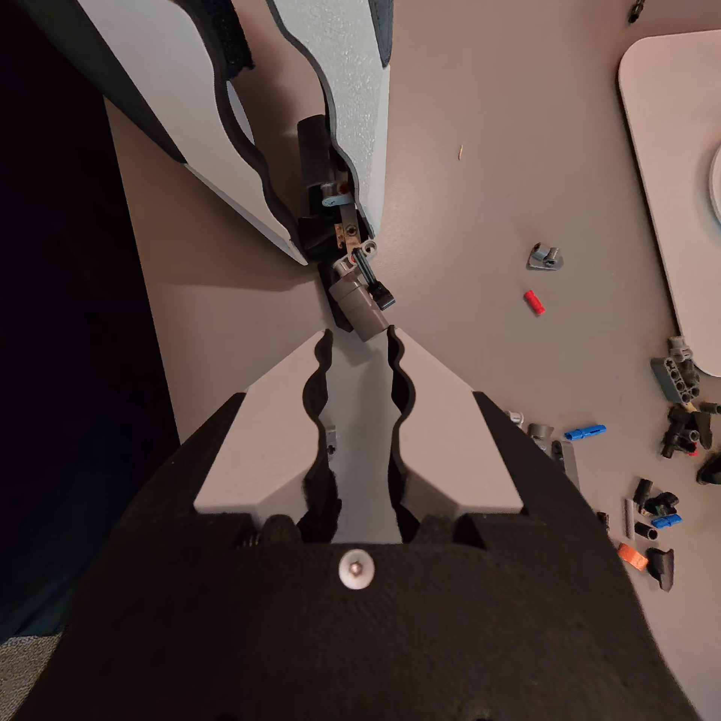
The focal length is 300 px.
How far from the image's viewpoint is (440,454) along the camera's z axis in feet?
0.242

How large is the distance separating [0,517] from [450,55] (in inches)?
13.13

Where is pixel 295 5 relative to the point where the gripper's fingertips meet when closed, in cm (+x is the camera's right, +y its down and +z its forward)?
(-1.8, -8.2, -7.0)

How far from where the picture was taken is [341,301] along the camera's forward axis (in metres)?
0.147

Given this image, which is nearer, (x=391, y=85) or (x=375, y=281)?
(x=375, y=281)

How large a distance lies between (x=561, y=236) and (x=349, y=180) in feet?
0.460

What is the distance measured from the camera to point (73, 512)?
0.517 feet

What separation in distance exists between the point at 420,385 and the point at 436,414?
0.045 ft

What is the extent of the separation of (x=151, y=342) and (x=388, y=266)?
0.132 meters

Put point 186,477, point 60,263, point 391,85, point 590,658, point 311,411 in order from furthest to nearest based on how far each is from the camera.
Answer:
1. point 391,85
2. point 60,263
3. point 311,411
4. point 186,477
5. point 590,658

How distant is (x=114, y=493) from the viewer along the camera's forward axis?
17.0 centimetres

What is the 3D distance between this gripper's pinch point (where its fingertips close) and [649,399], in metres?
0.192

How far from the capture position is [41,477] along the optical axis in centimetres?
14.3

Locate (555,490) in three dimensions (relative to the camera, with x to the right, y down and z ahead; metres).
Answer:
(0.042, 0.028, 0.066)

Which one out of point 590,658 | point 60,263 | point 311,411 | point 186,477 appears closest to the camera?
point 590,658

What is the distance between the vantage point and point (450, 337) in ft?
0.578

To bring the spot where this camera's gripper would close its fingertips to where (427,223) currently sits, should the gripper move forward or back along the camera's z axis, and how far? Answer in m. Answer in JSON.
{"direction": "forward", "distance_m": 0.024}

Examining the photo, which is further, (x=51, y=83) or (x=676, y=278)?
(x=676, y=278)

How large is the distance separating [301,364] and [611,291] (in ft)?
0.670

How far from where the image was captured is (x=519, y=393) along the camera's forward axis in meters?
0.181

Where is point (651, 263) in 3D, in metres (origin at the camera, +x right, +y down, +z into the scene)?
(0.189, -0.063, 0.197)

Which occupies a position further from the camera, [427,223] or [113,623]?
[427,223]

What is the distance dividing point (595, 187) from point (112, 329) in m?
0.293

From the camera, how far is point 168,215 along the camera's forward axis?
0.514 ft

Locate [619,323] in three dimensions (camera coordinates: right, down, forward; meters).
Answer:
(0.164, -0.023, 0.192)

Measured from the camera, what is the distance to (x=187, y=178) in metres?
0.159

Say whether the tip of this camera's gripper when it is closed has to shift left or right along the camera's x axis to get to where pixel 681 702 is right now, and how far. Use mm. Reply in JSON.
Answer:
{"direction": "right", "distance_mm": 42}
